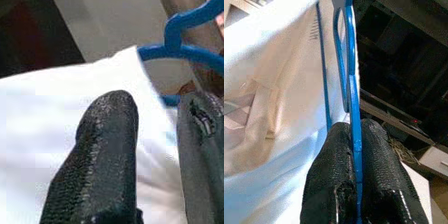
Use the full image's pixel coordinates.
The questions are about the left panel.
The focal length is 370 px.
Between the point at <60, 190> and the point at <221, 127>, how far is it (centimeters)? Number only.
3.3

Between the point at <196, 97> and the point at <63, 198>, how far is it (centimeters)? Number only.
4.2

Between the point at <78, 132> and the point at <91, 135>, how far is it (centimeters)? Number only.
0.7

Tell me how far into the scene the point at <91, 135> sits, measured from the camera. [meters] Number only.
0.073

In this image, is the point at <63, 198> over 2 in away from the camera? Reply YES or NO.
YES

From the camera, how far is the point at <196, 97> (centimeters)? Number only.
8.8

